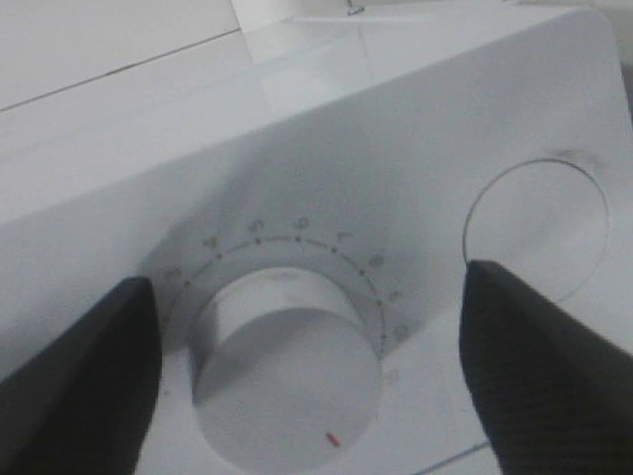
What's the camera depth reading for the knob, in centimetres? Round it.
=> ~11 cm
